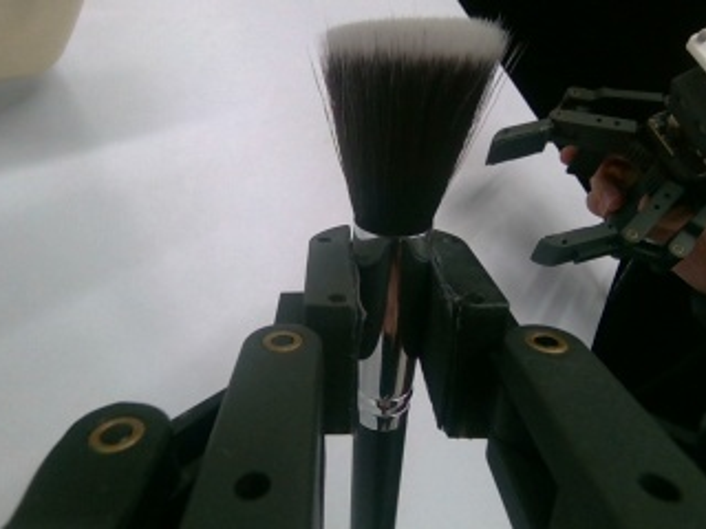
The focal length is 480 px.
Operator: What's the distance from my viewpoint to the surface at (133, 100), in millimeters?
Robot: 192
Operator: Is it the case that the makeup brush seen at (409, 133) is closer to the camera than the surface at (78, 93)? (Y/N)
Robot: Y
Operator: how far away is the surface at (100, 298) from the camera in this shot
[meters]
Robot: 0.155
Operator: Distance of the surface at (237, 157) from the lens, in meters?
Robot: 0.217
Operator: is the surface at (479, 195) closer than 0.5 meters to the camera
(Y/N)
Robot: Y
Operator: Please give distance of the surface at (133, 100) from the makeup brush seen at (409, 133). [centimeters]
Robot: 15.7
